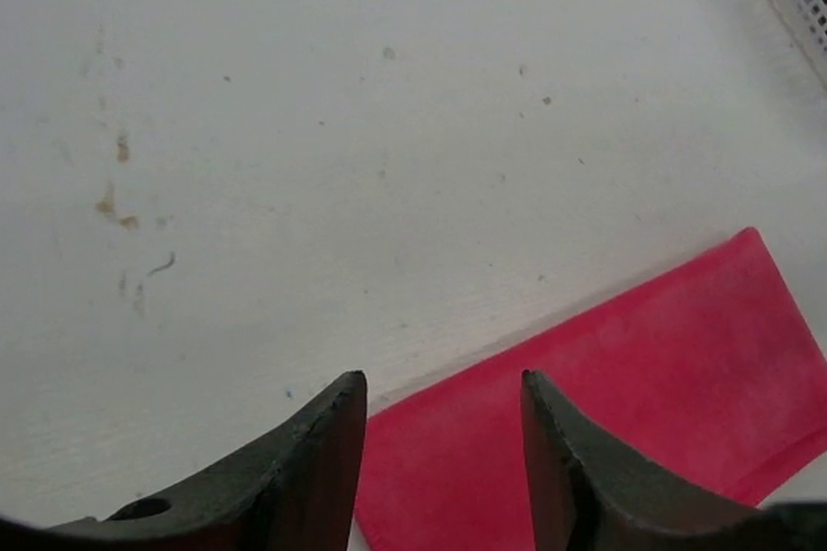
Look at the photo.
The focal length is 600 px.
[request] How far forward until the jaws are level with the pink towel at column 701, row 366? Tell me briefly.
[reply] The pink towel: 0.123 m.
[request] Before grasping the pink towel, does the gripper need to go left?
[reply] no
